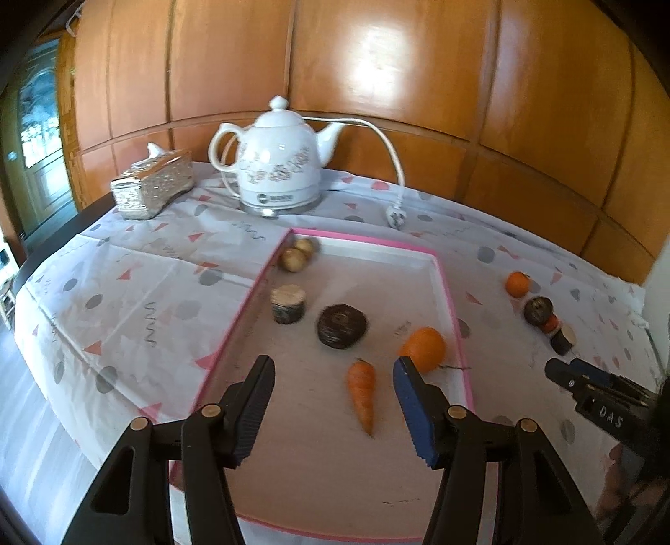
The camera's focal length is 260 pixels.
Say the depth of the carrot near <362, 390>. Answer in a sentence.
In this image, the depth of the carrot near <362, 390> is roughly 17.5 cm.

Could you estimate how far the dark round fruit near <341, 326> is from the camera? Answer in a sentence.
The image puts the dark round fruit near <341, 326> at a depth of 20.8 cm.

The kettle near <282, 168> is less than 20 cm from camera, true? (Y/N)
N

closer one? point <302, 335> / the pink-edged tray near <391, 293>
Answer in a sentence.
Measured from the camera, the closer of point <302, 335> and the pink-edged tray near <391, 293> is point <302, 335>.

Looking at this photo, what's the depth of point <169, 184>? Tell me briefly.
The depth of point <169, 184> is 42.0 cm.

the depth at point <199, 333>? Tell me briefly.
Point <199, 333> is at a depth of 22.1 cm.

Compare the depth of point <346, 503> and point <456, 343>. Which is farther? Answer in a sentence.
Between point <346, 503> and point <456, 343>, the one lying at greater depth is point <456, 343>.

